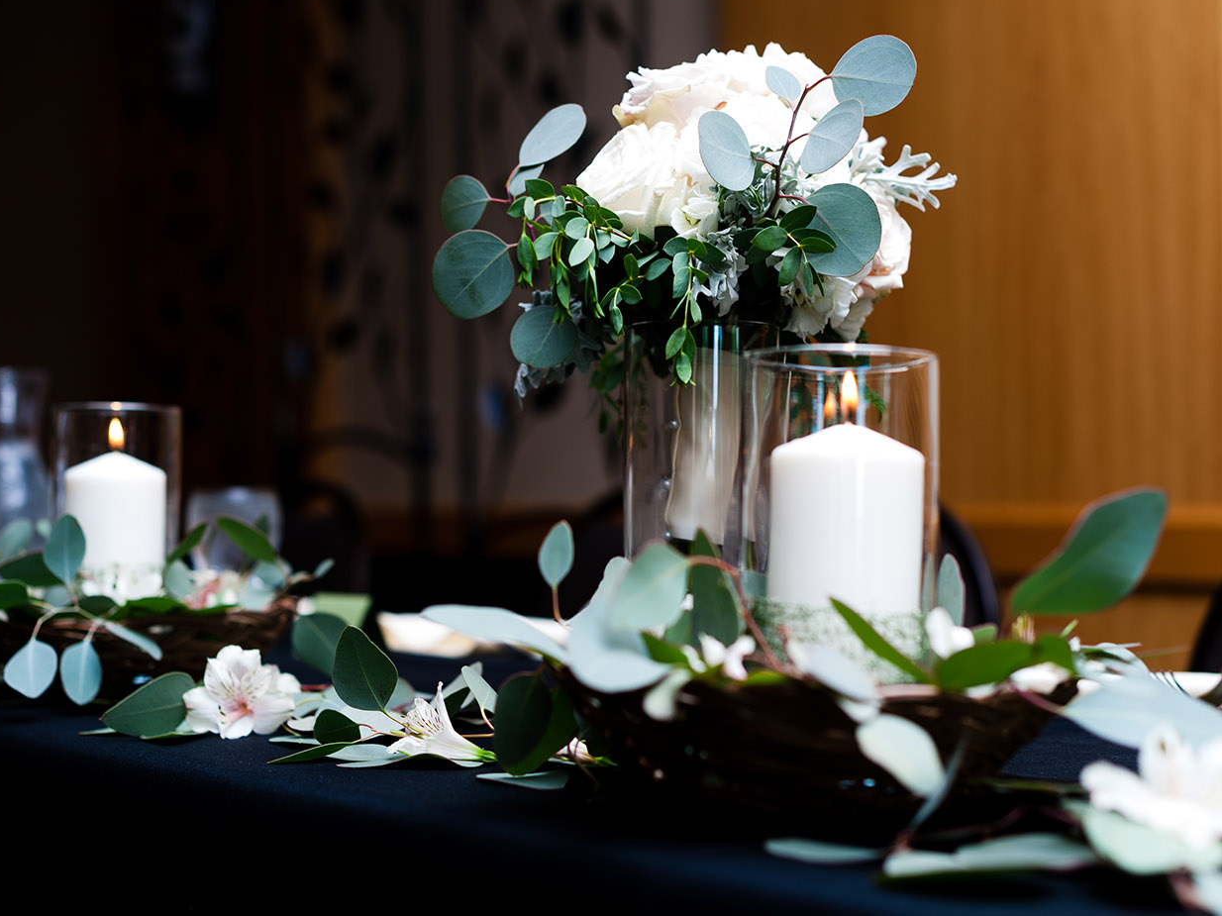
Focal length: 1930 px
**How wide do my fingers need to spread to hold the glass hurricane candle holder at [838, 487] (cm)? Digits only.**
9.8

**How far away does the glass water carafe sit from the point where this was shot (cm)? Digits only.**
182.5

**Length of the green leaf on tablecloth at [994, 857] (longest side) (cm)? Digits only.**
9.1

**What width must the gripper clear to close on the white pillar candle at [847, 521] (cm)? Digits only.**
7.5

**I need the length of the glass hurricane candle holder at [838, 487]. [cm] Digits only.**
14.6

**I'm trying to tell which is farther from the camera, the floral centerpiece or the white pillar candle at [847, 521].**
floral centerpiece

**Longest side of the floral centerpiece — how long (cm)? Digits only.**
29.6

